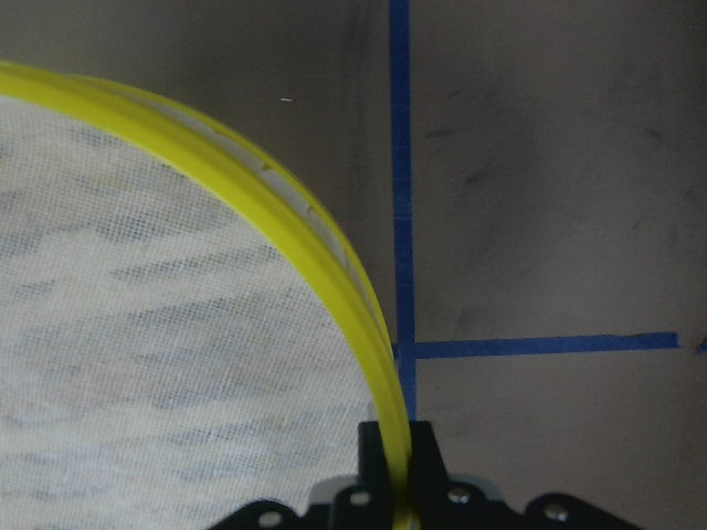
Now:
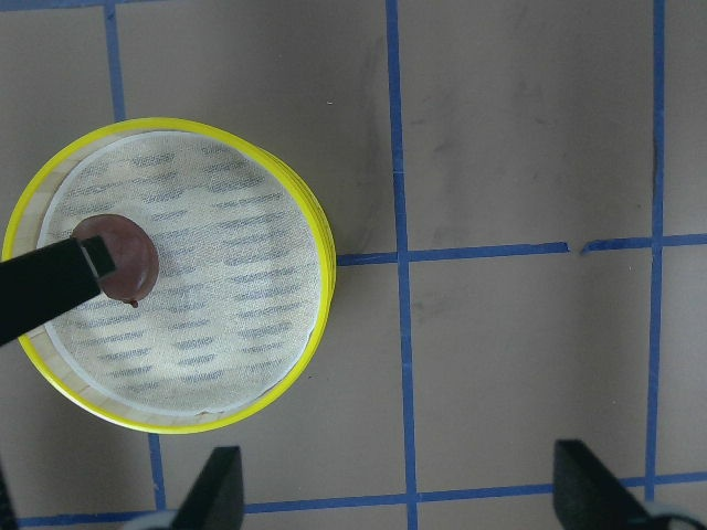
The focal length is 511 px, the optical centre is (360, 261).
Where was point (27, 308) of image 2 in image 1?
moved
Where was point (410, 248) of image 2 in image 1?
[418, 339]
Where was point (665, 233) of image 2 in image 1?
out of view
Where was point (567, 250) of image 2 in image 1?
[675, 345]
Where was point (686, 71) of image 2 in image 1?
out of view
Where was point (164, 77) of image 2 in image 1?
[5, 56]
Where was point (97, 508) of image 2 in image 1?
out of view
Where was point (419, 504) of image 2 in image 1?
out of view
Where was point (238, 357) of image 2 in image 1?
out of view
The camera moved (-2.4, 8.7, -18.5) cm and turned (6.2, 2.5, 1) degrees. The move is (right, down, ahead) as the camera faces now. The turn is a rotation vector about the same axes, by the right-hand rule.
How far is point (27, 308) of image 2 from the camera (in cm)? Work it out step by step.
In image 1: it moved, so can't triangulate
Depth ≈ 27.2 cm
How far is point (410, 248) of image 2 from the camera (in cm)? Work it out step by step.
In image 1: (418, 339)
Lens distortion: small
Without the rotation = (418, 339) rotated by (-6.2, -2.5, -1) degrees = (398, 395)
Parallax in y = 395 − 248 = 147 px
Pixels from centre = 395 − 261 = 134 px
Depth = (focal length × move down − pixels from centre × move ahead) / parallax = (511 × 8.7 − 134 × (-18.5)) / 147 = (4445.7 − (-2479)) / 147 = 6924.7 / 147 = 47.1 cm
